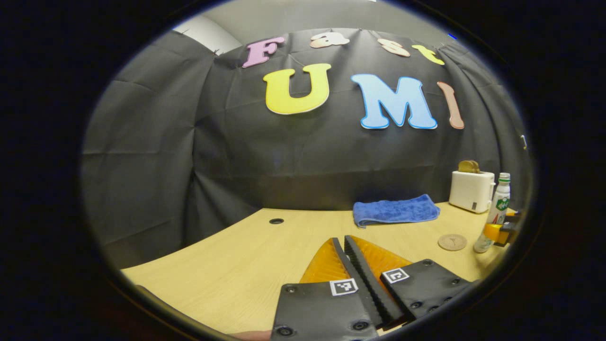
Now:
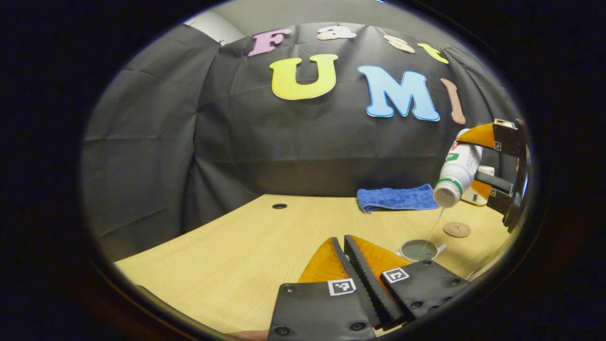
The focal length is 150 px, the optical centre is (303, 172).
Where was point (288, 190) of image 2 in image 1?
[285, 205]
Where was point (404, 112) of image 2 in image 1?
[400, 122]
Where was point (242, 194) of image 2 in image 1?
[241, 209]
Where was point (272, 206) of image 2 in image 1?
[270, 221]
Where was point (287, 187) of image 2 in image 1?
[284, 202]
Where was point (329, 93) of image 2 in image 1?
[323, 106]
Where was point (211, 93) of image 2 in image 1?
[208, 106]
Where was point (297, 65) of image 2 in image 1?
[290, 77]
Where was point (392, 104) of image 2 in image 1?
[387, 114]
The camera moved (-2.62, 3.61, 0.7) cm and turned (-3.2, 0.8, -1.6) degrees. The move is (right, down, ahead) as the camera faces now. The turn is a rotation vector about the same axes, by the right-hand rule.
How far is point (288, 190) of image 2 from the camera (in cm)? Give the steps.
Same point in image 1: (285, 205)
Lens distortion: small
Without the rotation = (285, 205) rotated by (3.2, -0.8, 1.6) degrees = (282, 196)
Shift in x = 282 - 288 = -6 px, too small to triangulate
Depth by eye ≈ 69.6 cm
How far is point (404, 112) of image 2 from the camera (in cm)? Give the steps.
Same point in image 1: (400, 122)
Lens distortion: too large to triangulate
Depth by eye ≈ 50.0 cm
